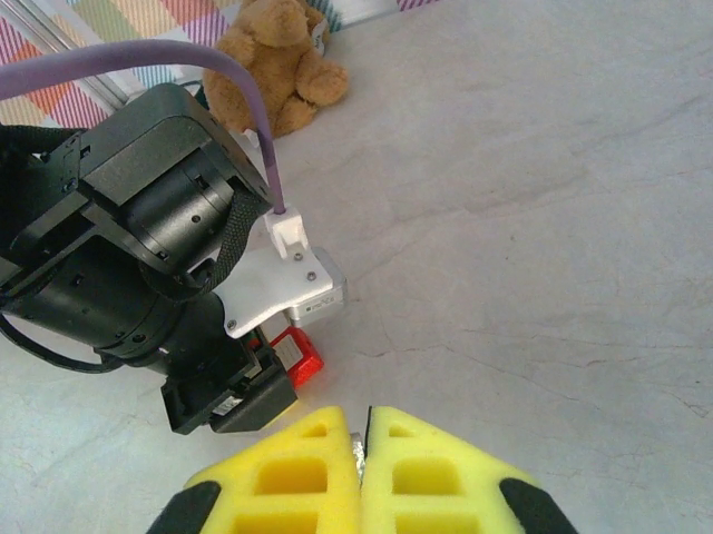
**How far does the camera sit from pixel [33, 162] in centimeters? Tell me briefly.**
It's about 18.2 cm away.

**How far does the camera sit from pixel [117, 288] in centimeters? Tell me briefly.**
It's about 19.9 cm away.

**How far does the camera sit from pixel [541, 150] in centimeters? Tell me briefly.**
It's about 35.7 cm away.

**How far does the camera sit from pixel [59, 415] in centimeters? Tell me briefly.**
It's about 44.6 cm away.

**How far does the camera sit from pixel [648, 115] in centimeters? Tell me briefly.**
It's about 33.2 cm away.

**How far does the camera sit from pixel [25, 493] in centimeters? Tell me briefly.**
It's about 40.9 cm away.

